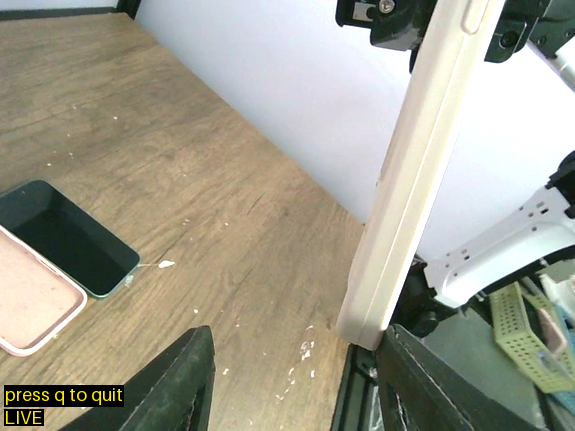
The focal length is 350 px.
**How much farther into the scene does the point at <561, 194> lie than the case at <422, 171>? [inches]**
approx. 12.0 inches

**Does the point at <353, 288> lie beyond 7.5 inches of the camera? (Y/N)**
N

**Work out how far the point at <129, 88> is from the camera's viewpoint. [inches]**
approx. 23.1 inches

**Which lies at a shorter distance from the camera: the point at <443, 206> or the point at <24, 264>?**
the point at <24, 264>

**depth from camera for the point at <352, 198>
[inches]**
approx. 33.1 inches

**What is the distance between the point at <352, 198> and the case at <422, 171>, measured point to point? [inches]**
approx. 30.1 inches

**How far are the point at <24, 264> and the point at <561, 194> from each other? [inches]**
approx. 22.4 inches

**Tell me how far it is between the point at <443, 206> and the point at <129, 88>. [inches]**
approx. 26.5 inches

